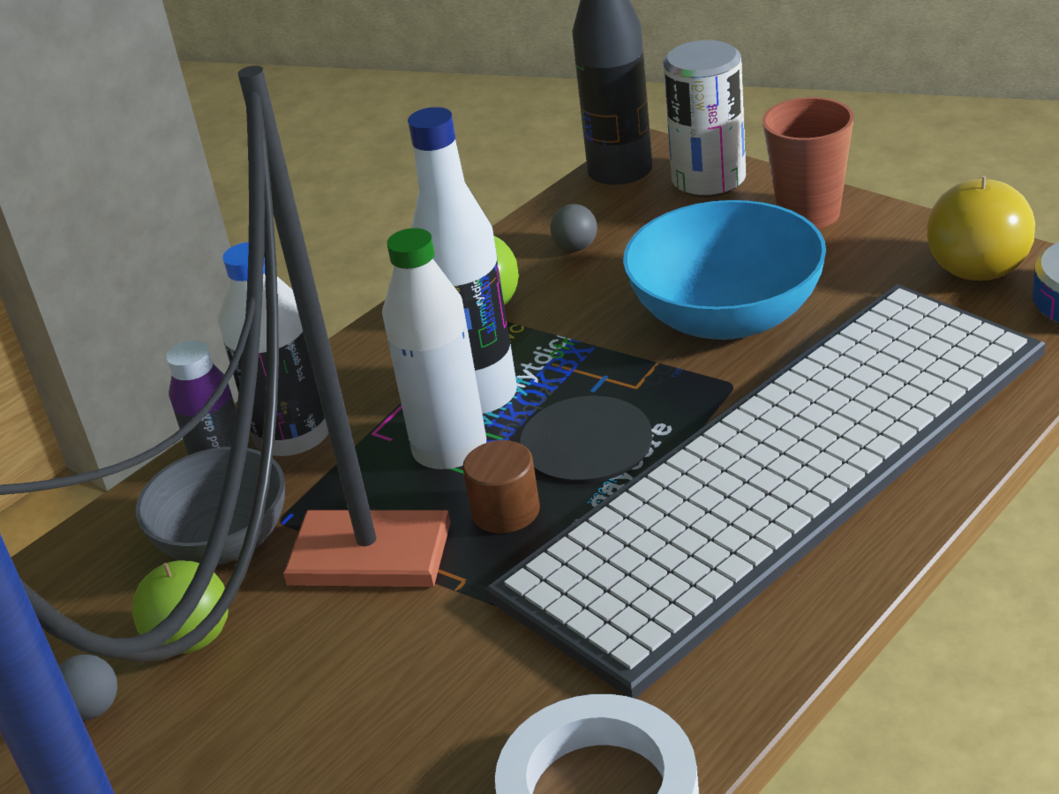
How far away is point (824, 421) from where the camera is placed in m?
1.080

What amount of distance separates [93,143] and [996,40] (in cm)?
193.0

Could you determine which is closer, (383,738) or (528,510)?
(383,738)

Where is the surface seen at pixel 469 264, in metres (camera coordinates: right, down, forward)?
(-0.042, -0.092, 1.080)

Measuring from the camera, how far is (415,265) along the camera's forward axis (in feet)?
3.349

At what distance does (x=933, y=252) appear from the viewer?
1209mm

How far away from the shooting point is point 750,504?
101.7 cm

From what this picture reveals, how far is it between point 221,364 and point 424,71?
134.3 cm

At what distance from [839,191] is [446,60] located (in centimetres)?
261.6

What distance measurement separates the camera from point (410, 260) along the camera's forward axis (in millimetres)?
1018

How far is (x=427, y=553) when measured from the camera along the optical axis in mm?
1019

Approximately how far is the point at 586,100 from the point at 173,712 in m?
0.669

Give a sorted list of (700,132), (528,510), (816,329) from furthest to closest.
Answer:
(700,132) → (816,329) → (528,510)

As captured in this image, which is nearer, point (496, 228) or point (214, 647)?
point (214, 647)

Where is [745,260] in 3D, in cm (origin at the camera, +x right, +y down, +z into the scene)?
(17.4, -11.0, 125.2)

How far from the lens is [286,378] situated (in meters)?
1.106

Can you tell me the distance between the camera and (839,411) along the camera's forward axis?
1.082 m

